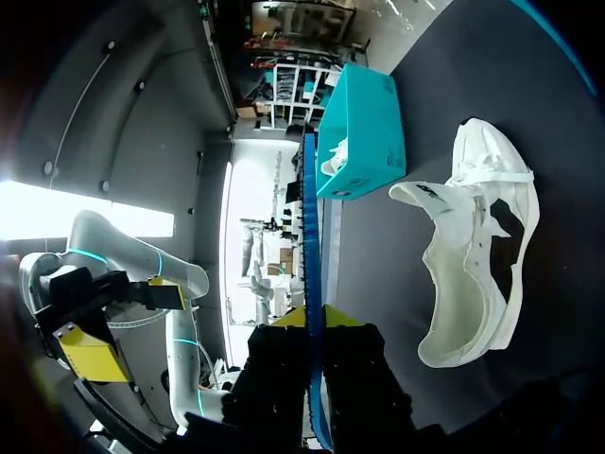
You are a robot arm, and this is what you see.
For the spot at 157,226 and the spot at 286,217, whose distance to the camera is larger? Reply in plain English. The more distant is the spot at 286,217.
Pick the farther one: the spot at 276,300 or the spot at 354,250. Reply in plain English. It would be the spot at 276,300.
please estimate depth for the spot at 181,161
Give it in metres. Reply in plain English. Looks like 3.40 m.
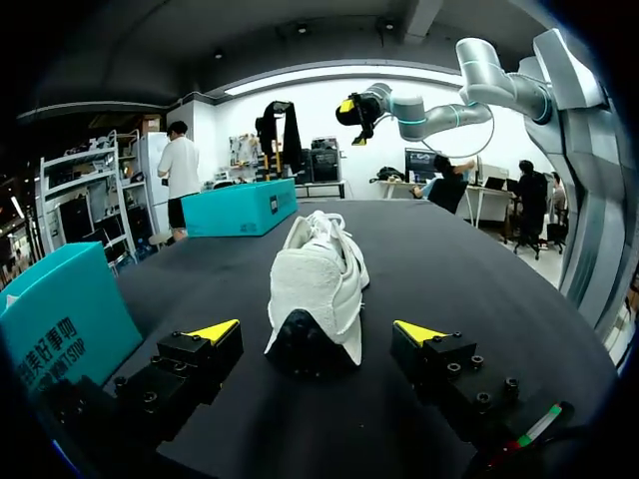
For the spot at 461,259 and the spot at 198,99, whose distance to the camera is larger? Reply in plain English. The more distant is the spot at 198,99.
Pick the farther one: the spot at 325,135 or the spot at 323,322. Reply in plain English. It would be the spot at 325,135.
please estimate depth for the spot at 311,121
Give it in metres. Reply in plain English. Looks like 2.94 m.
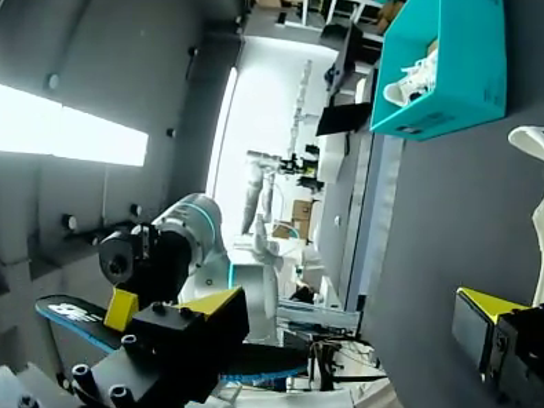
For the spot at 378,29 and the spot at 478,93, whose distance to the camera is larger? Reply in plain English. The more distant is the spot at 378,29.
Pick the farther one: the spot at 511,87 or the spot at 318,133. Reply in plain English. It would be the spot at 318,133.
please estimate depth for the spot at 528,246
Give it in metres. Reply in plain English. Looks like 0.26 m.
